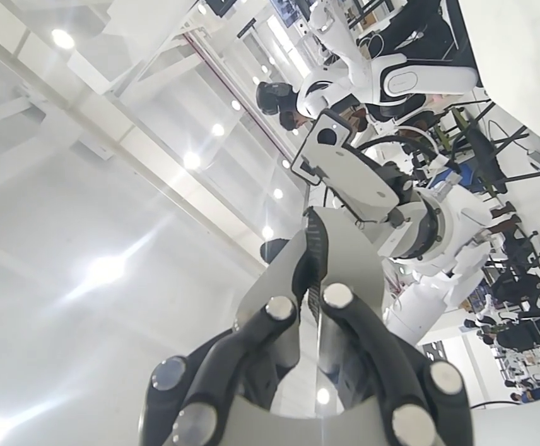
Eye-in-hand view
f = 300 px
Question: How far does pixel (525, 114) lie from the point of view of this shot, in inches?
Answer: Close to 12.1 in.

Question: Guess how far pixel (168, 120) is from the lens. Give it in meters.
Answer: 6.179 m or so.

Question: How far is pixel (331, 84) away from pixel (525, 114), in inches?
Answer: The distance is about 54.2 in.

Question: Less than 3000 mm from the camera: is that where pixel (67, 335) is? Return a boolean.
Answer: false

